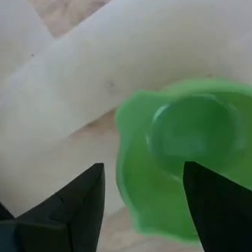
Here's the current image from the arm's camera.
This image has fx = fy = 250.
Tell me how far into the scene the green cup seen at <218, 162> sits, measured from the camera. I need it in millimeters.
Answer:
125 mm
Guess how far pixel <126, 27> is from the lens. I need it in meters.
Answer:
0.12 m
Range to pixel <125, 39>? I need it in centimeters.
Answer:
12 cm
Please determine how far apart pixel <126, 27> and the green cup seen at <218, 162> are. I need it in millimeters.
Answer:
80 mm
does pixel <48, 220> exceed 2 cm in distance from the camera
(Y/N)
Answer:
Y
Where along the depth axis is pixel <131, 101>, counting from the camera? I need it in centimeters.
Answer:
9 cm
